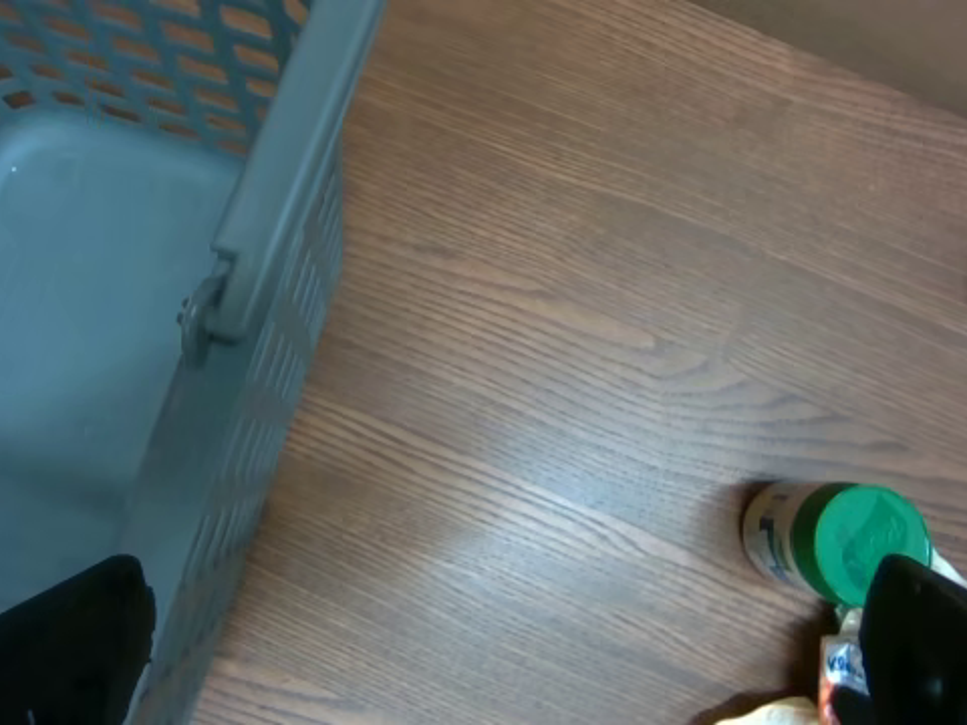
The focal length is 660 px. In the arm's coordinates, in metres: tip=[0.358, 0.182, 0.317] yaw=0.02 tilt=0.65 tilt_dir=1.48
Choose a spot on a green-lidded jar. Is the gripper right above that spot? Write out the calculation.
Green-lidded jar: at (822, 530)
Going straight down, the gripper lands at: (427, 512)
Error right in the image: about 0.206 m
Error up in the image: about -0.005 m
Image right, in the arm's axes = (cos(yaw), sin(yaw)) = (cos(0.02), sin(0.02)) = (1.000, 0.020)
Image up, in the arm's axes = (-sin(yaw), cos(yaw)) = (-0.020, 1.000)
Move = error right * image right + error up * image up = 0.206 * (1.000, 0.020) + (-0.005) * (-0.020, 1.000) = (0.206, -0.001) m
Goal = tip + move = (0.358, 0.182) + (0.206, -0.001) = (0.564, 0.181) m
Length of the move = sqrt(0.206^2 + (-0.001)^2) = 0.206 m
Lined up (within 0.02 m)? 0.206 >= 0.02, so no
